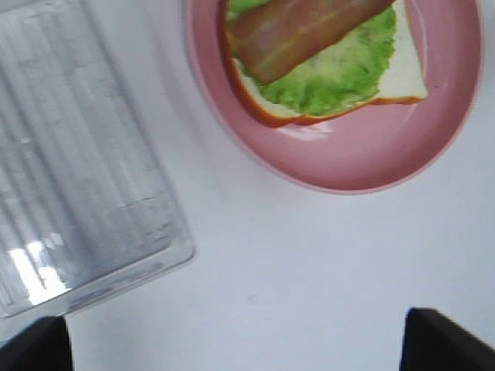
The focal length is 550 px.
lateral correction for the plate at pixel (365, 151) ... right
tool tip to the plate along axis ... 28.0 cm
